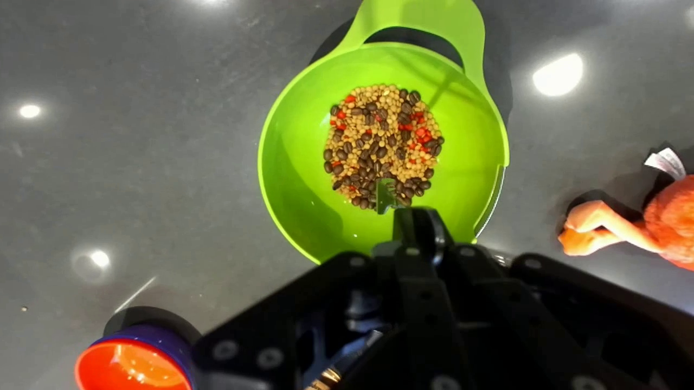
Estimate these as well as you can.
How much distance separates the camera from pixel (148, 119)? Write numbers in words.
Forty centimetres
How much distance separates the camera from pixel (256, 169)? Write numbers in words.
Forty-one centimetres
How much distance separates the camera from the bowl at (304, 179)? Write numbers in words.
Thirty-eight centimetres
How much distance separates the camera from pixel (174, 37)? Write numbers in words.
Thirty-seven centimetres
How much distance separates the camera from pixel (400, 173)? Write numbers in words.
Thirty-seven centimetres
